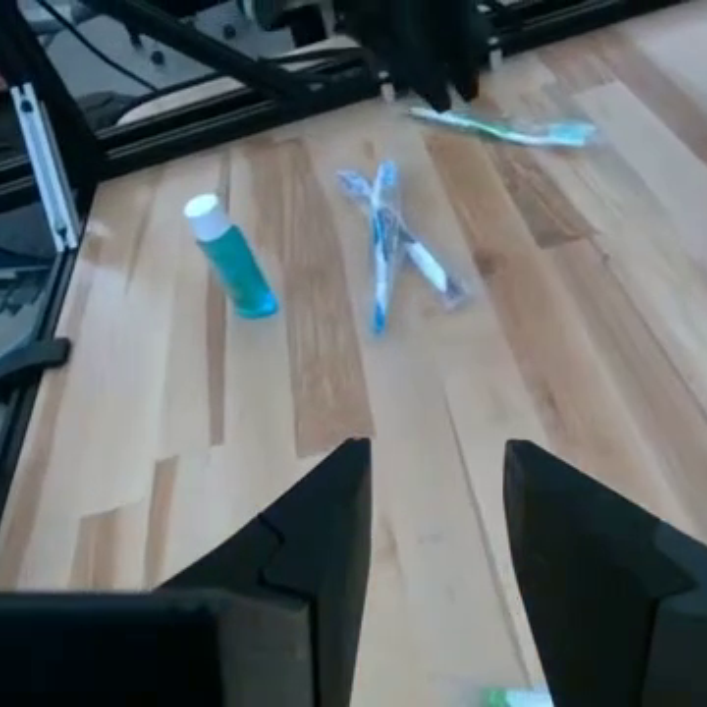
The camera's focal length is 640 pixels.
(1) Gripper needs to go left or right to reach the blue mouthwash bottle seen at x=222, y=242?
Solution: left
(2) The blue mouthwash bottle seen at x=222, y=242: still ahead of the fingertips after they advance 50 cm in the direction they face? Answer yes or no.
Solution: no
